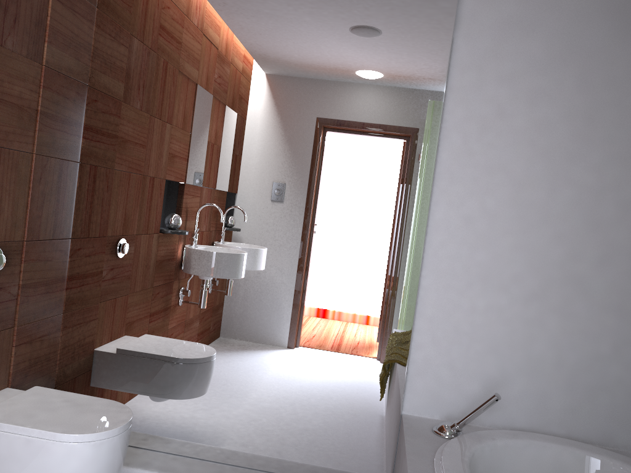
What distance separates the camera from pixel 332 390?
216 cm

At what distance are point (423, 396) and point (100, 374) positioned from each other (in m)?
1.32

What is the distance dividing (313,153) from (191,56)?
2.08 ft

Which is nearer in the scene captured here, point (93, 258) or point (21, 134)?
point (21, 134)

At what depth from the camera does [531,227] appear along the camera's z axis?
2071 millimetres

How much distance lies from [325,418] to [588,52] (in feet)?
5.63

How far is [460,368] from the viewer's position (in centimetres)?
212

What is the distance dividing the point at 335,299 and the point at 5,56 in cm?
142

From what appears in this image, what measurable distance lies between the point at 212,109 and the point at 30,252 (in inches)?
34.3

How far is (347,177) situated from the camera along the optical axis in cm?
213

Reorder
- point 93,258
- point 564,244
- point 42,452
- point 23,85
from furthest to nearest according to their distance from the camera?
1. point 93,258
2. point 564,244
3. point 23,85
4. point 42,452

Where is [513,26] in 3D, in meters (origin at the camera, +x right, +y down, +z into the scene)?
(0.75, -0.79, 2.06)

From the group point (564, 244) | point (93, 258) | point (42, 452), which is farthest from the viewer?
point (93, 258)

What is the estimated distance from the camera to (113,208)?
7.38 ft

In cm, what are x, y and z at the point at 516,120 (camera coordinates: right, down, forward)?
(76, -44, 207)

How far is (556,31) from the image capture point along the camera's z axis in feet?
6.69

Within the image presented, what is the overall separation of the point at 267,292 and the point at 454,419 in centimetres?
88

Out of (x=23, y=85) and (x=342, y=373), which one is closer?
(x=23, y=85)

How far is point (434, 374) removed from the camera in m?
2.13

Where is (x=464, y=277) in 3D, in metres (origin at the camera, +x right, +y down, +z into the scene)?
(0.58, 0.16, 2.11)

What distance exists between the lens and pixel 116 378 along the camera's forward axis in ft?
7.44

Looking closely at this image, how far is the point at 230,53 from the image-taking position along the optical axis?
217 cm
